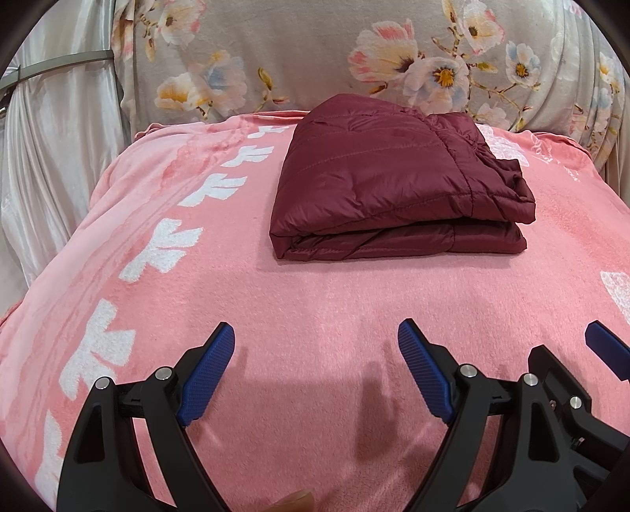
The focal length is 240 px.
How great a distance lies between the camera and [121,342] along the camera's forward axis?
14.9 centimetres

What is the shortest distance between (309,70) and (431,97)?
1.109ft

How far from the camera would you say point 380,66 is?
0.44 metres

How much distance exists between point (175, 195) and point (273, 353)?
353 millimetres

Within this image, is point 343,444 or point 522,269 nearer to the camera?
point 343,444

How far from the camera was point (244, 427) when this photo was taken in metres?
0.11

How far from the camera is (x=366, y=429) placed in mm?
101

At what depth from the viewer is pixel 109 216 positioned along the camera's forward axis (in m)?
0.35

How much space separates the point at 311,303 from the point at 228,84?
0.65 m

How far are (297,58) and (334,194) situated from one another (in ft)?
1.71

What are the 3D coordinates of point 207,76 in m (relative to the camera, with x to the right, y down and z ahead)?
(-0.295, -0.492, 0.481)

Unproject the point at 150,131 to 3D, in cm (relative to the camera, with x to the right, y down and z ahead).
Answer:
(-49.5, -37.4, 53.5)

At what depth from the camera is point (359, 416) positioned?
0.11m

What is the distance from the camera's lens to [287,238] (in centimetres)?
18.9

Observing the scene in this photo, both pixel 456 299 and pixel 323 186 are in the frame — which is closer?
pixel 456 299

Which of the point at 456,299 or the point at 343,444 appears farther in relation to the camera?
the point at 456,299

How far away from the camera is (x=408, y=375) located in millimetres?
122

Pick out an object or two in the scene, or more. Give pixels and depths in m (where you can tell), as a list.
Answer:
- shiny white curtain [51, 138]
- pink blanket [315, 307]: 0.169 m
- dark red puffy jacket [398, 185]: 0.162 m
